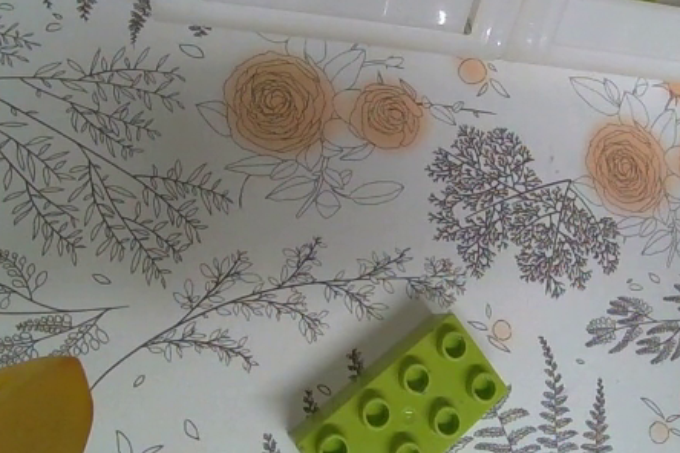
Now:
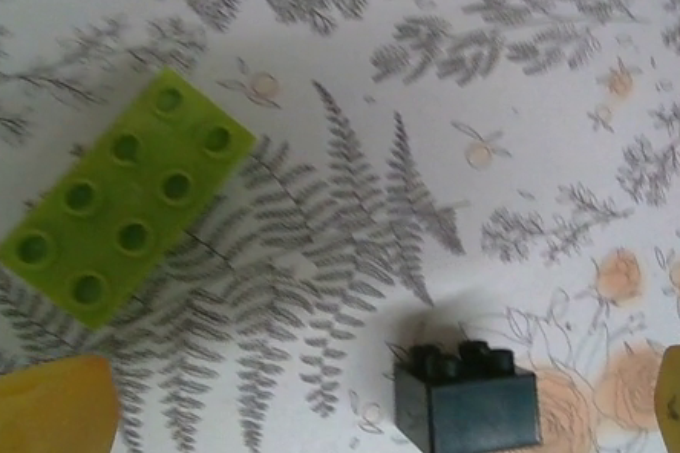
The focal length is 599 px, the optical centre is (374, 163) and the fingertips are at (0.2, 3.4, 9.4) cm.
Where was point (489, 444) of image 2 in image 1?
out of view
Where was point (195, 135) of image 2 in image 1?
[470, 381]
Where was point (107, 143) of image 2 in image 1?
[400, 368]
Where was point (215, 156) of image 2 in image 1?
[480, 402]
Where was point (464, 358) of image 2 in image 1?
out of view
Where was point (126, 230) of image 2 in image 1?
[403, 451]
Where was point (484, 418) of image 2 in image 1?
out of view
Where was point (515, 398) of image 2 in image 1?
out of view
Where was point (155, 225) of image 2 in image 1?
[424, 452]
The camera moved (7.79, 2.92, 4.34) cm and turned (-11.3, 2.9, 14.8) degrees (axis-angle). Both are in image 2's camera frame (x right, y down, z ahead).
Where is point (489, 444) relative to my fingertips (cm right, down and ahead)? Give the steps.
Same point in image 1: out of view, so can't triangulate
Depth: about 15.5 cm
Right of the camera = (x - centre x) * depth / focal length = (489 - 374) * 15.5 / 599 = 3.0 cm
Down from the camera = (y - centre y) * depth / focal length = (444 - 163) * 15.5 / 599 = 7.3 cm
From the fingertips = (right, down, depth) - fingertips = (3.0, 7.3, 15.5) - (0.2, 3.4, 9.4) = (2.8, 3.9, 6.1) cm
Would the fingertips close on that exact spot? no
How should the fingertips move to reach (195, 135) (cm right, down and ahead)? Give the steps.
Same point in image 1: (470, 381)
Lens distortion: small
With the camera's turn undone = (470, 381) rotated by (11.3, -2.9, -14.8) degrees = (471, 229)
Shift in x = 471 - 195 = 276 px
Pixels from centre = 471 - 374 = 97 px
Depth = (focal length * move right - pixels from centre * move ahead) / shift = (599 * 7.79 - 97 * 4.34) / 276 = (4666.21 - 420.98) / 276 = 4245.23 / 276 = 15.4 cm
Right of the camera = (x - centre x) * depth / focal length = (195 - 374) * 15.4 / 599 = -4.6 cm
Down from the camera = (y - centre y) * depth / focal length = (135 - 163) * 15.4 / 599 = -0.7 cm
From the fingertips = (right, down, depth) - fingertips = (-4.6, -0.7, 15.4) - (0.2, 3.4, 9.4) = (-4.8, -4.1, 6.0) cm
Would the fingertips close on that exact spot? no
